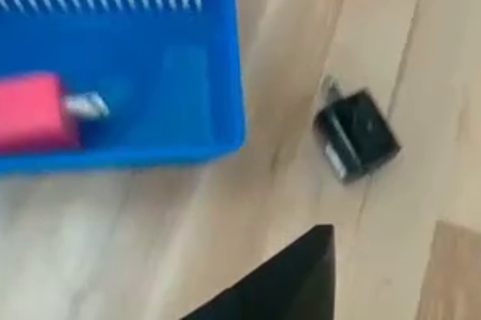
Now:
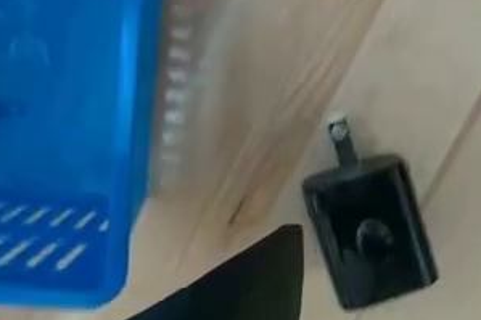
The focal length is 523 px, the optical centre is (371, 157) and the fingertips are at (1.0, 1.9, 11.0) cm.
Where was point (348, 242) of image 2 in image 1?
[348, 130]
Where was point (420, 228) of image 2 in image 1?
[386, 122]
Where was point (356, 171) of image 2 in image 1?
[344, 97]
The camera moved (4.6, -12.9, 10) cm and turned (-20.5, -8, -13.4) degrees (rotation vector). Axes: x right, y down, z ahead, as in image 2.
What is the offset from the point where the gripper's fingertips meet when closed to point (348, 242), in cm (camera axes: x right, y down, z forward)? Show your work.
Same point in image 1: (348, 130)
Lens distortion: small
Corrected for the turn = (348, 130) rotated by (20.5, 8, 13.4) degrees = (454, -65)
Disparity in y = -65 - 242 = -307 px
Pixels from centre = -65 - 157 = -222 px
Depth = (focal length · move down - pixels from centre · move ahead) / disparity = (523 · (-12.9) - (-222) · 10) / (-307) = (-6746.7 - (-2220)) / (-307) = -4526.7 / (-307) = 14.7 cm
Right of the camera = (x - centre x) · depth / focal length = (348 - 371) · 14.7 / 523 = -0.6 cm
Down from the camera = (y - centre y) · depth / focal length = (242 - 157) · 14.7 / 523 = 2.4 cm
From the fingertips = (right, down, depth) - fingertips = (-0.6, 2.4, 14.7) - (1.0, 1.9, 11.0) = (-1.6, 0.5, 3.7) cm
Between the fingers? no
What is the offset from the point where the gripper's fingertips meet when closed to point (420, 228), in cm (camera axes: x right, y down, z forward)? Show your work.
Same point in image 1: (386, 122)
Lens distortion: small
Corrected for the turn = (386, 122) rotated by (20.5, 8, 13.4) degrees = (497, -66)
Disparity in y = -66 - 228 = -294 px
Pixels from centre = -66 - 157 = -223 px
Depth = (focal length · move down - pixels from centre · move ahead) / disparity = (523 · (-12.9) - (-223) · 10) / (-294) = (-6746.7 - (-2230)) / (-294) = -4516.7 / (-294) = 15.4 cm
Right of the camera = (x - centre x) · depth / focal length = (420 - 371) · 15.4 / 523 = 1.4 cm
Down from the camera = (y - centre y) · depth / focal length = (228 - 157) · 15.4 / 523 = 2.1 cm
From the fingertips = (right, down, depth) - fingertips = (1.4, 2.1, 15.4) - (1.0, 1.9, 11.0) = (0.4, 0.2, 4.4) cm
Between the fingers? no
